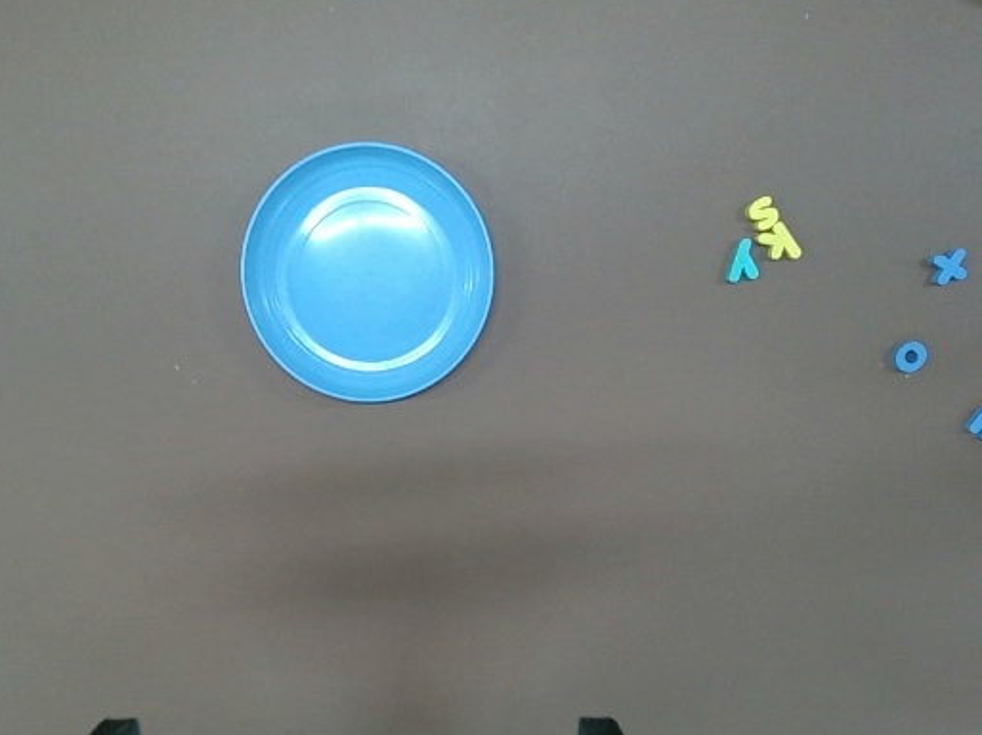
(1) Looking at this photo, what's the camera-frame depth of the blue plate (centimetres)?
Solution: Approx. 58.9 centimeters
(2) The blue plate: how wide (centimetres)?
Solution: Approx. 19.8 centimeters
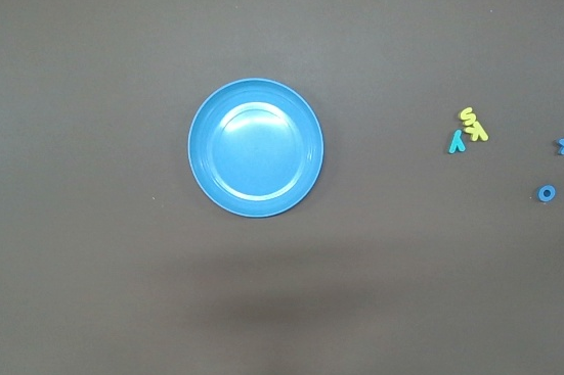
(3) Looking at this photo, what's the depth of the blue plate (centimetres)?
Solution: Approx. 59.0 centimeters
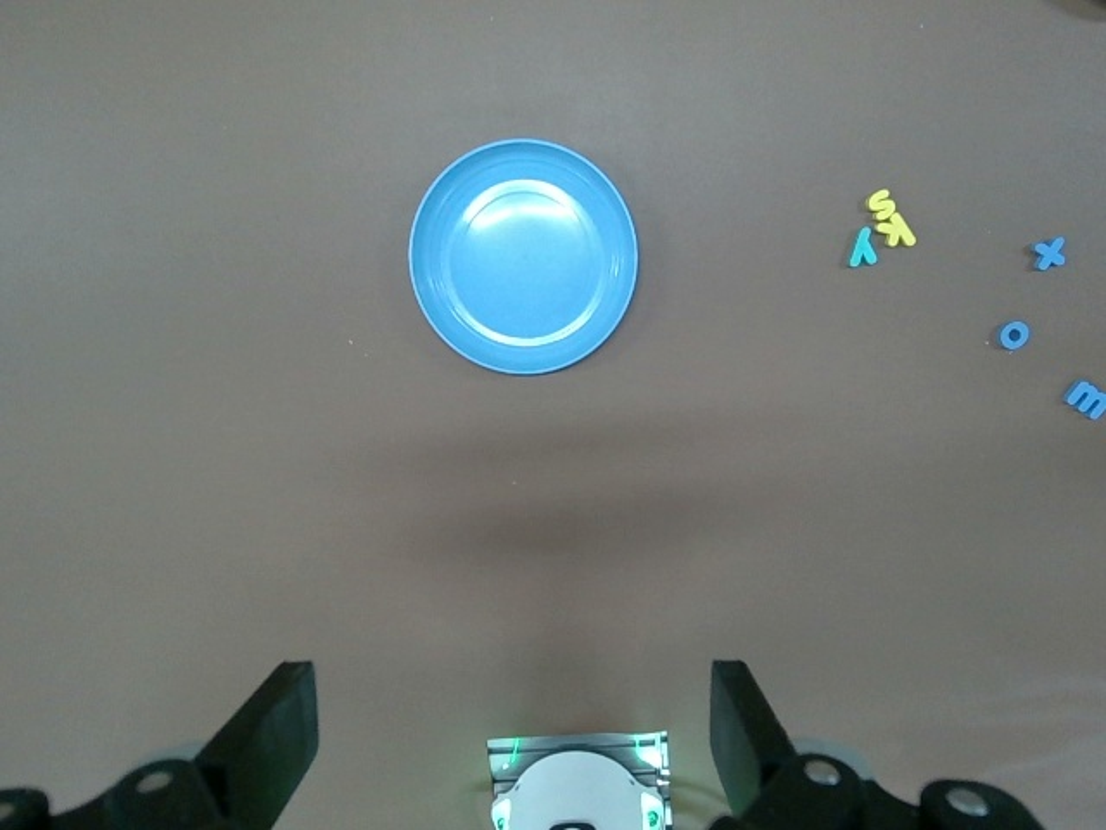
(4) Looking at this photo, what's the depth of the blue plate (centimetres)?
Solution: Approx. 59.0 centimeters
